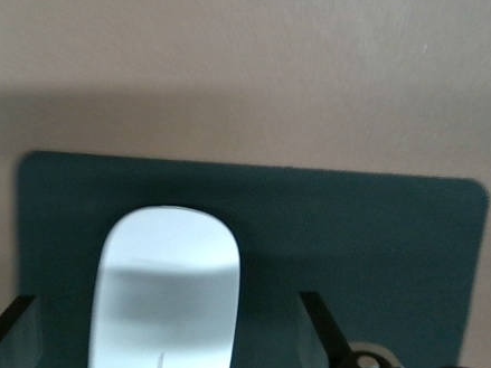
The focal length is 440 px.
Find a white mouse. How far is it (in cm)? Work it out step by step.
Pixel: (166, 303)
Edge pixels: (94, 300), (236, 312)
Size in pixels = √((236 - 94)² + (312 - 300)²) = 143 px
True size ≈ 5.9 cm
Depth = focal length · true size / size in pixels = 440 · 5.9 / 143 = 18.2 cm
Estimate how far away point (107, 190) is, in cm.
18.8
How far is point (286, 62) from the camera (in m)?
0.177
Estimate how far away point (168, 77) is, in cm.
17.9
